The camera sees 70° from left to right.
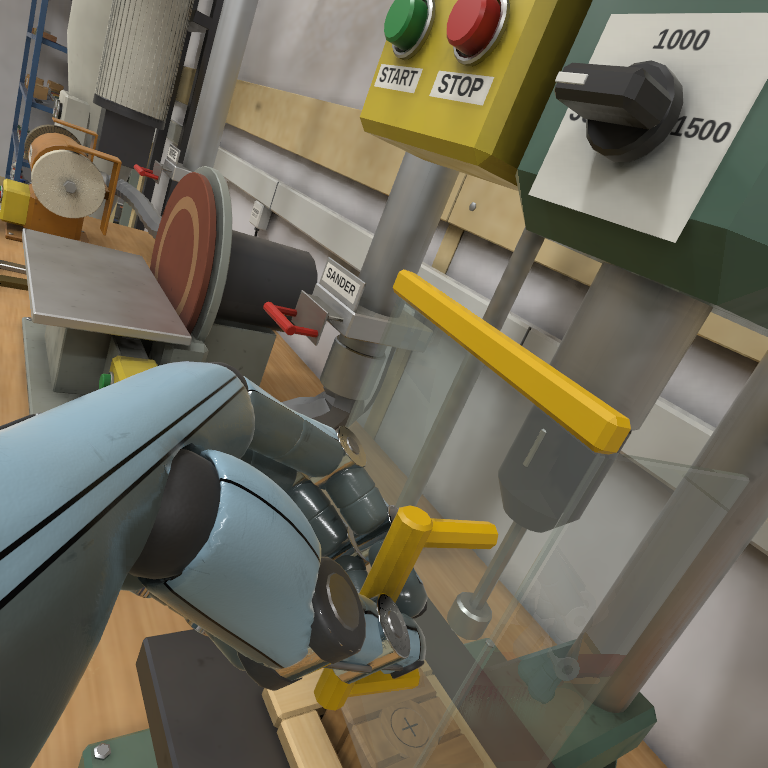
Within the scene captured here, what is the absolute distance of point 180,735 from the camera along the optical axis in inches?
11.89

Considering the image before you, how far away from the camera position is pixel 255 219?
5.321 feet

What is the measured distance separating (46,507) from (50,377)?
36.15 inches

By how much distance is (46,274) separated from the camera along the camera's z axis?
797 millimetres

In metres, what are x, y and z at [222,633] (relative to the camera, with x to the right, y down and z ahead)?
(-0.033, 0.050, 0.111)

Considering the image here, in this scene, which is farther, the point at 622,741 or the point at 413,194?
the point at 413,194

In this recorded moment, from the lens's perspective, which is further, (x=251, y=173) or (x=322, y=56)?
(x=251, y=173)

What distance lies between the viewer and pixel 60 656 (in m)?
0.063

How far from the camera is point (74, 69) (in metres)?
2.019

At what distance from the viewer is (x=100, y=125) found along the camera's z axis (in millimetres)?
1887

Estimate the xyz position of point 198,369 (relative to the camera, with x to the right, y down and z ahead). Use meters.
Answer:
(-0.045, -0.004, 0.135)

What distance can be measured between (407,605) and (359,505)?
0.119 ft

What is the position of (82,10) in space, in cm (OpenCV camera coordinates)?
(-105.6, -130.8, 193.3)

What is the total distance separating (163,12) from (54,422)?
2130 millimetres

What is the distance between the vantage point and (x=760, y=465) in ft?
1.259

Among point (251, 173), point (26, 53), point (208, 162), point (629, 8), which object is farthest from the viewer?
point (26, 53)

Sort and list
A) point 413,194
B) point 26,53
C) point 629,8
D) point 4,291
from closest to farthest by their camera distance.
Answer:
1. point 629,8
2. point 413,194
3. point 4,291
4. point 26,53

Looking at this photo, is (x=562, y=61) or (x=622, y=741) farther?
(x=622, y=741)

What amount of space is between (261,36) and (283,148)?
1.932 ft

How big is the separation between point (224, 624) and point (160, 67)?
214.0 centimetres

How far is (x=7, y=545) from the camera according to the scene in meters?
0.061

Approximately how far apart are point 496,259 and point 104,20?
1865 mm

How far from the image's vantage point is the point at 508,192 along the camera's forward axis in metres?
0.879
